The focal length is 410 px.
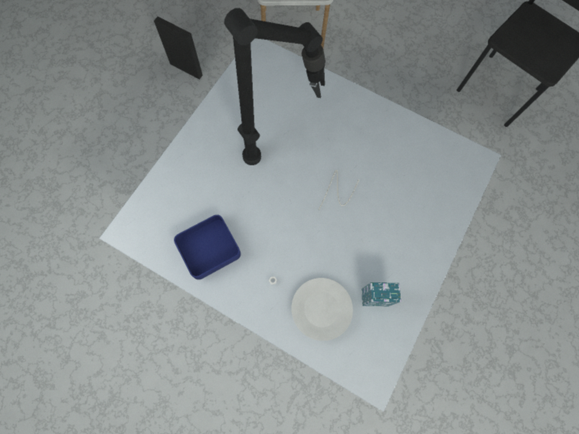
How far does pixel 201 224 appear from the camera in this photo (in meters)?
1.491

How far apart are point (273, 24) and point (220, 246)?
30.99 inches

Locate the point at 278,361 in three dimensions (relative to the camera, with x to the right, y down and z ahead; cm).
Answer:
(-6.0, 77.3, 218.2)

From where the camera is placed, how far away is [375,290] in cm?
131.8

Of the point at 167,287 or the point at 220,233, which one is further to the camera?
the point at 167,287

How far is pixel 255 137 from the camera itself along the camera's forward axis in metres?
1.423

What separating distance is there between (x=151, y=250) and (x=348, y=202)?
0.758m

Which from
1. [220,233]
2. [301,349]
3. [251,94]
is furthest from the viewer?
[220,233]

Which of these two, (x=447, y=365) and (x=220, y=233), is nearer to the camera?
(x=220, y=233)

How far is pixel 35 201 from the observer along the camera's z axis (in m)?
2.416

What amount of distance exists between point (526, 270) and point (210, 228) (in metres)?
1.886

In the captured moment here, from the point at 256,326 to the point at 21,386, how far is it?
1534mm

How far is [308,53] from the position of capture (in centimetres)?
125.1

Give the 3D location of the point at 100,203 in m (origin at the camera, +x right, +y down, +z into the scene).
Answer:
(-1.127, -0.082, 2.424)

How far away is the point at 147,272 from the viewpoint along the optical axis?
2306 mm

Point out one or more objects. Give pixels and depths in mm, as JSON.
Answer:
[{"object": "plate", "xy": [322, 309], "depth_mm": 1443}, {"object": "bin", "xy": [207, 247], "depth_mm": 1500}, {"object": "box", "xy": [381, 294], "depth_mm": 1315}]

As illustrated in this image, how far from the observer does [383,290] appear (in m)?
1.319

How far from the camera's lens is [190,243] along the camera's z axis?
4.930 feet
